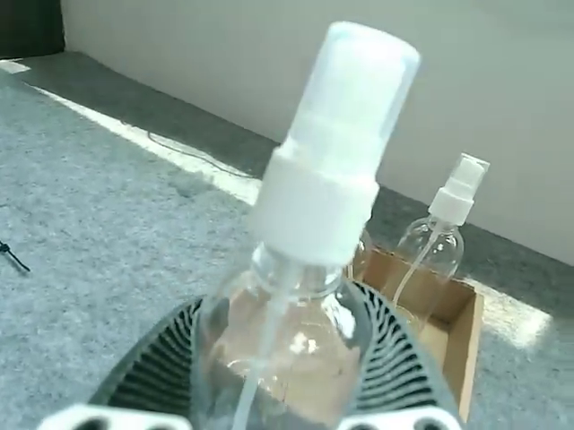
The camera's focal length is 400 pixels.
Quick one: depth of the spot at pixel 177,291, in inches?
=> 12.0
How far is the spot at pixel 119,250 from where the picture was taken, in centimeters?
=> 32.9
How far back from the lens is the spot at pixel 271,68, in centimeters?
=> 49.9
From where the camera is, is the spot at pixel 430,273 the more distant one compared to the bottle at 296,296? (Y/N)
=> Y
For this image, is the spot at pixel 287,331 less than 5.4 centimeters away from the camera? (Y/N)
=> N
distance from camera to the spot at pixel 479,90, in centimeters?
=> 39.6
